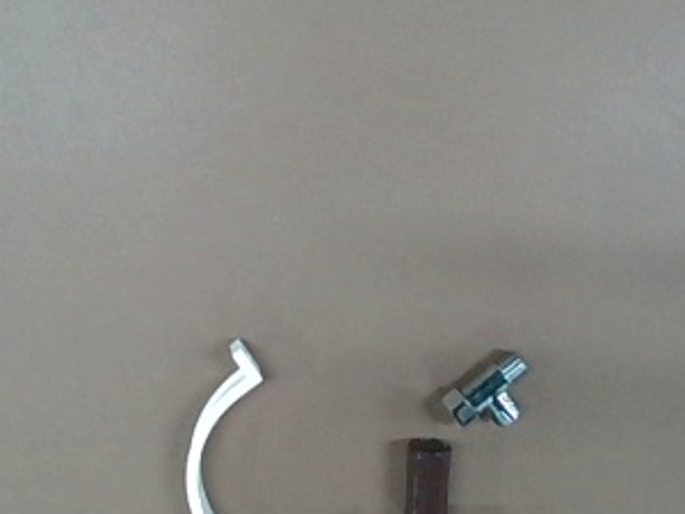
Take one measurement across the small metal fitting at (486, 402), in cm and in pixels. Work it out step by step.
Physical span ≈ 5.9 cm
Opposite edges: (460, 424), (529, 367)
Span in pixels = sqrt((529 - 460)^2 + (424 - 367)^2) = 89 px
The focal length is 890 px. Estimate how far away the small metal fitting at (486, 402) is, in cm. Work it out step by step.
Distance = focal length * physical span / span in pixels = 890 * 5.9 / 89 = 59.0 cm
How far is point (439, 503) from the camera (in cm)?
58.3
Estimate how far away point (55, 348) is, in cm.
57.1
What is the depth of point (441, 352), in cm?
59.4
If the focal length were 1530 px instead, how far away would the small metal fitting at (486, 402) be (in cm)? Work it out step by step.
Distance = focal length * physical span / span in pixels = 1530 * 5.9 / 89 = 101.4 cm
